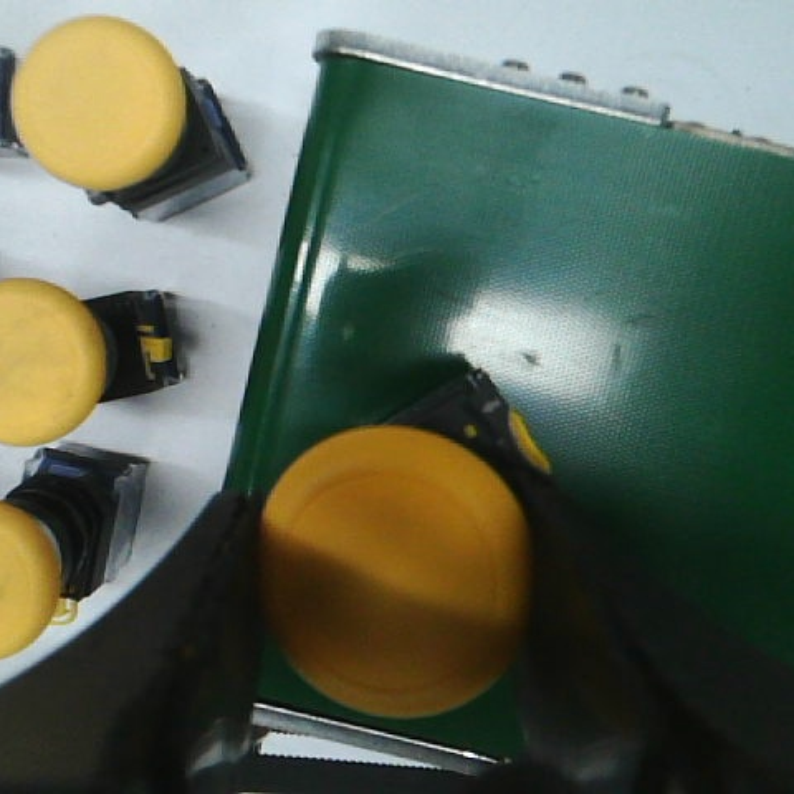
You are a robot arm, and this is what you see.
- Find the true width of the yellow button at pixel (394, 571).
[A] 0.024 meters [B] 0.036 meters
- B
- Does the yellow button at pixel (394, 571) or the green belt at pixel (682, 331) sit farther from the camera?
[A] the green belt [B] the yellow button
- A
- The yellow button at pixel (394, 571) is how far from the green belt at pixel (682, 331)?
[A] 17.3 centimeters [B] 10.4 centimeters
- B
